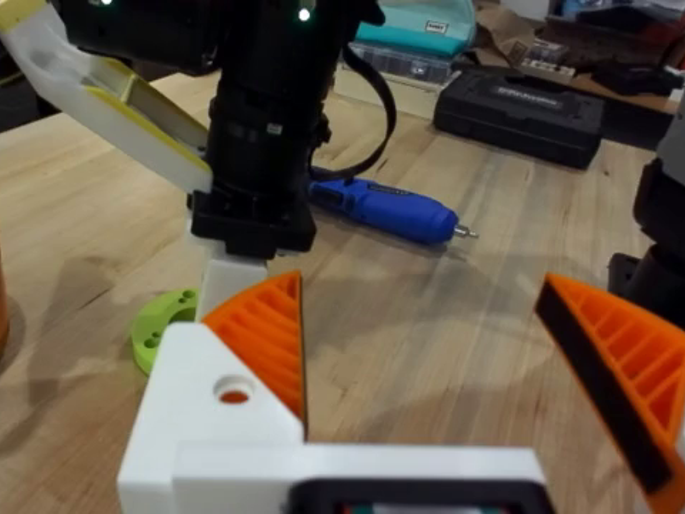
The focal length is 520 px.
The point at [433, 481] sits 3.3 in from the camera.
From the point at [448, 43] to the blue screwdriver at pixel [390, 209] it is 23.2 in.
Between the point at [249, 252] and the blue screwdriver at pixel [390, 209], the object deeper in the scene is the blue screwdriver at pixel [390, 209].
